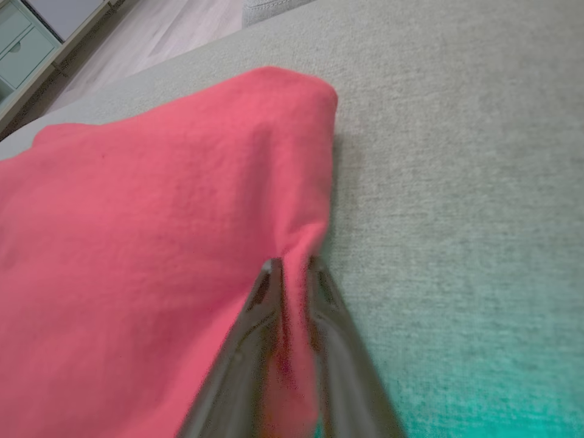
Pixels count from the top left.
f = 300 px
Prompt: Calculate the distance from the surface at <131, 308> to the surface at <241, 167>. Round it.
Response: Just about 0.05 m.

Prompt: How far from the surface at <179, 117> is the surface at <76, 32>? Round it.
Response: Somewhere around 2.54 m.

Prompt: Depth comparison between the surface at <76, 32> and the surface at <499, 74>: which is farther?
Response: The farther one is the surface at <76, 32>.

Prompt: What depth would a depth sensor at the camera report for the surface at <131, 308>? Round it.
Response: About 0.09 m from the camera.

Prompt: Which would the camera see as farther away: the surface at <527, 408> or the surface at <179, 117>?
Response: Probably the surface at <179, 117>.

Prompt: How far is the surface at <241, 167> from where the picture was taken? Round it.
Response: Roughly 0.10 m from the viewpoint.

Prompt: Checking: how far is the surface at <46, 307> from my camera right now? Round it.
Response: Maybe 0.10 m.

